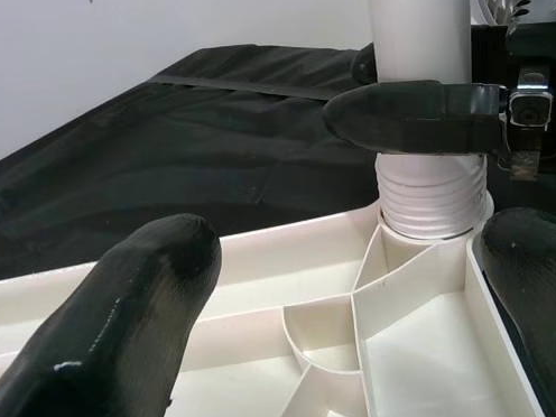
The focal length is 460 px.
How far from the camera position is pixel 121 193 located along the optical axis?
0.368m

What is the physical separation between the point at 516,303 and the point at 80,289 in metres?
0.078

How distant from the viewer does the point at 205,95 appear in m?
0.478

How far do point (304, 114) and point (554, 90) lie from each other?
25.5cm

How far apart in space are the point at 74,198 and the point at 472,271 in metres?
0.318

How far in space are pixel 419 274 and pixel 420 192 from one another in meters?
0.036

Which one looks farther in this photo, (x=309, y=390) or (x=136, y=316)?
(x=309, y=390)

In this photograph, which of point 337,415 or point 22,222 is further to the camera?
point 22,222

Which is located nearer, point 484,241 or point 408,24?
point 484,241

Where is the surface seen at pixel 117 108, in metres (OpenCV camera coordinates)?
(-0.180, -0.113, 0.524)

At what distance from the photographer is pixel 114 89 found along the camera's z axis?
55.2 cm

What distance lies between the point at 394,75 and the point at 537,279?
10.9 cm

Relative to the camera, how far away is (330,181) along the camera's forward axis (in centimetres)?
30.5

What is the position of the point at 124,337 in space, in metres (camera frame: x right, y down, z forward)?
(-0.021, 0.017, 0.063)

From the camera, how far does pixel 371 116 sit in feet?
0.518

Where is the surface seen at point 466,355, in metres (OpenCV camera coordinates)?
(0.074, 0.058, 0.173)

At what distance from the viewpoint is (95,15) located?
20.40 inches

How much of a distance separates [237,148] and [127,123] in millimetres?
166

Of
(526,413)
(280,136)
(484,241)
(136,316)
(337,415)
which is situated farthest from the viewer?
(280,136)

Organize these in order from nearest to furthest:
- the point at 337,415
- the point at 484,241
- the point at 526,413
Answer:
the point at 484,241 → the point at 526,413 → the point at 337,415

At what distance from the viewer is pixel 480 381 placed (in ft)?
0.535

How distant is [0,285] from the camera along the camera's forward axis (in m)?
0.271

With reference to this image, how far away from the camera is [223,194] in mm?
328
